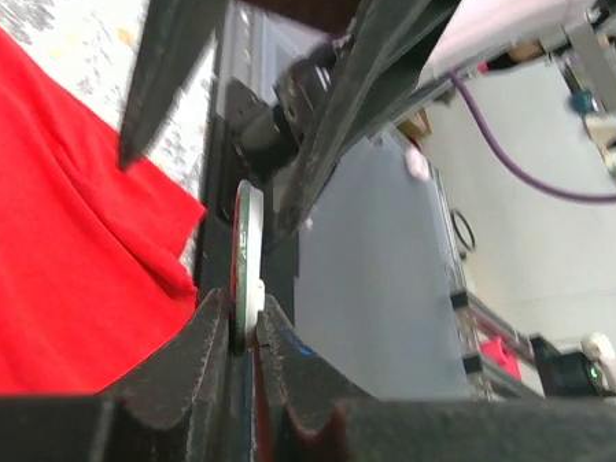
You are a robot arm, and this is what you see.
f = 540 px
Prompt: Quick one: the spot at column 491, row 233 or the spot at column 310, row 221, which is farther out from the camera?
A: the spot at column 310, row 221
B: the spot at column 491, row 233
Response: B

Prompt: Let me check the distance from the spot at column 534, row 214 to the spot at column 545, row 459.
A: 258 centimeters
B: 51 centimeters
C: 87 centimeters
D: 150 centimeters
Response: A

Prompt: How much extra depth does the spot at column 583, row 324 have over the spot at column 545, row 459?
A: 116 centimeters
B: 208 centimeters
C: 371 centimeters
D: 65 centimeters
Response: B

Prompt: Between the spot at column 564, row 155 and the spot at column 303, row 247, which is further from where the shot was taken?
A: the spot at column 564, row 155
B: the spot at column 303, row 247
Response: A

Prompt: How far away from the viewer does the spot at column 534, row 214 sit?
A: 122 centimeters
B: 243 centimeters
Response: B

